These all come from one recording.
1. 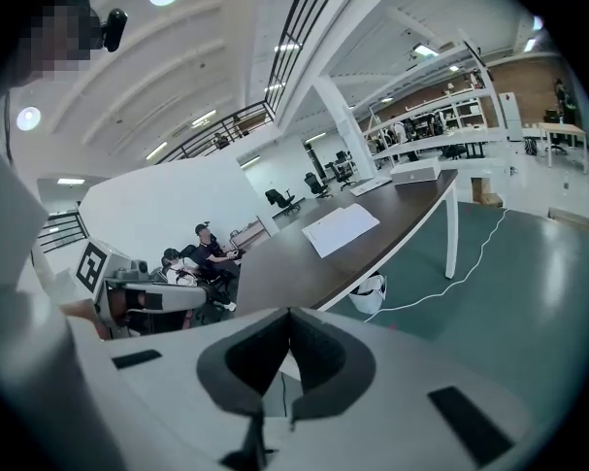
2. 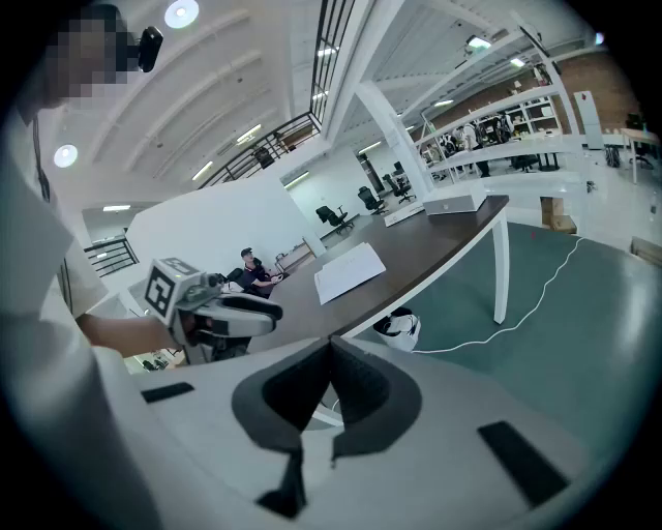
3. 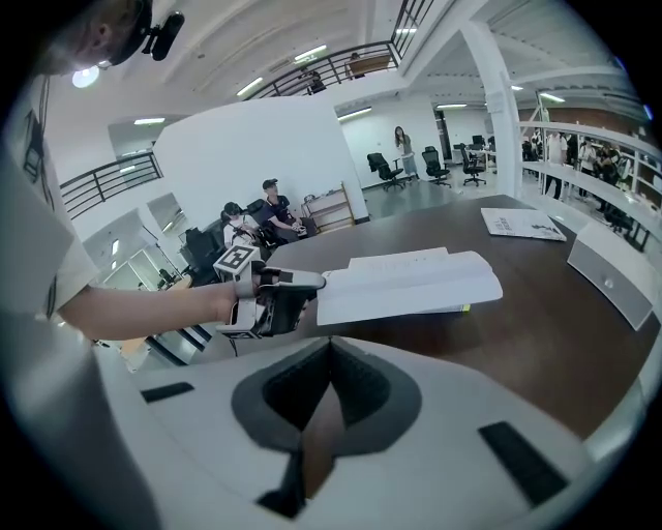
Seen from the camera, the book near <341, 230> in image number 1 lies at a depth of 0.56 metres.
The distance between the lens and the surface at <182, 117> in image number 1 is 3.82 metres.
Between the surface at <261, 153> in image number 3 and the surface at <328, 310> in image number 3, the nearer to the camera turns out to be the surface at <328, 310> in image number 3.
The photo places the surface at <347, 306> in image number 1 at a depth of 1.11 metres.
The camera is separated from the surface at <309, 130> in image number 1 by 5.30 metres.
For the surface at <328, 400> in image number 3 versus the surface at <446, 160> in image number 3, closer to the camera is the surface at <328, 400> in image number 3.
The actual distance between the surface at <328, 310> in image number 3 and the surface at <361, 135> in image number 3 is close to 5.11 metres.
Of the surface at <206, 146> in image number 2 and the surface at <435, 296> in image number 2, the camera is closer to the surface at <435, 296> in image number 2.
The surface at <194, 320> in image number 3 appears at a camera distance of 0.19 metres.
